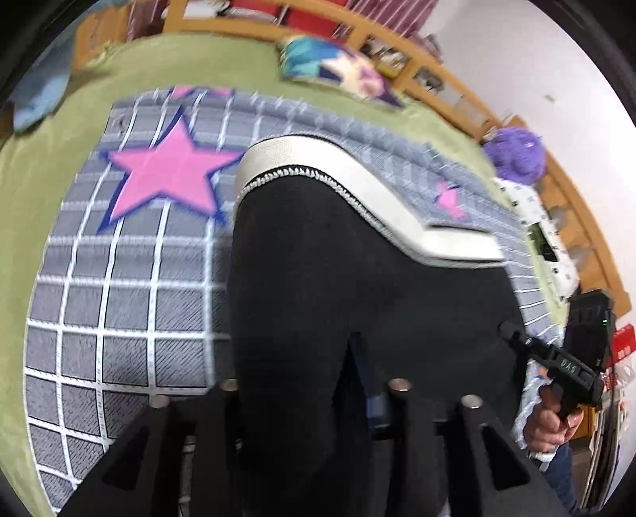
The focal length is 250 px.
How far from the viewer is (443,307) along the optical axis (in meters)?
0.184

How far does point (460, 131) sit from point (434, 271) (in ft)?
4.466

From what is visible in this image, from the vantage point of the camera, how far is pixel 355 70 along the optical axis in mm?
488

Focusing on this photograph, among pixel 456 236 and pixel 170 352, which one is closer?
pixel 170 352

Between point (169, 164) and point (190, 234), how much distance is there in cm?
10.1

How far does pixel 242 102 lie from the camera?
0.261 meters

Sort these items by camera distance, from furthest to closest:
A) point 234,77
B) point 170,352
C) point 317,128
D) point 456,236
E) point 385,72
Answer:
point 385,72, point 234,77, point 317,128, point 456,236, point 170,352

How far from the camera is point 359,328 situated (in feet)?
0.483

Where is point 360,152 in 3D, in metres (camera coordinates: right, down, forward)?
(0.073, -0.196, 0.345)

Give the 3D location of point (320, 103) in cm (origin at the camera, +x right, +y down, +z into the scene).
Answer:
(1.4, -37.4, 43.2)

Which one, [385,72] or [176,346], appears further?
[385,72]

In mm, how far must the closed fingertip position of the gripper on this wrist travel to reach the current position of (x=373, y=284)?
59

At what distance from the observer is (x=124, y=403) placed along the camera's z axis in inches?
4.37

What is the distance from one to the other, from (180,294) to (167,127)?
0.231m

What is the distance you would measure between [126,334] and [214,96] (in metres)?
0.315

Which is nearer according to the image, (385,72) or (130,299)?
(130,299)

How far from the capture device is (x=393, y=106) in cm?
56.7

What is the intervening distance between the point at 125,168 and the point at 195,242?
13.5cm

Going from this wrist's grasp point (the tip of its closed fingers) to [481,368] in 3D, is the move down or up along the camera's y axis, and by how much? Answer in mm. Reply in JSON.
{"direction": "down", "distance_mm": 50}

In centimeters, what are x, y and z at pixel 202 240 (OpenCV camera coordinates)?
(-9.6, -3.1, 19.2)

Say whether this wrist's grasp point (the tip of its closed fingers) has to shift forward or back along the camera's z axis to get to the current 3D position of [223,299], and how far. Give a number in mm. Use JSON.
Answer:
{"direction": "forward", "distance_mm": 47}

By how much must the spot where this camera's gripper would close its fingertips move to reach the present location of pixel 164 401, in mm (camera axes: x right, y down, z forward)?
(-49, 6, -69)

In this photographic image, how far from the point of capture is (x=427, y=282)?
18.7 cm

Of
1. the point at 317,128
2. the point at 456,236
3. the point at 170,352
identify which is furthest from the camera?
the point at 317,128

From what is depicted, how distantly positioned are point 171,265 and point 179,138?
180mm

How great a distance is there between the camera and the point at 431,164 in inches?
15.92

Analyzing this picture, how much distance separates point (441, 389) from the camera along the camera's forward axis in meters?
0.153
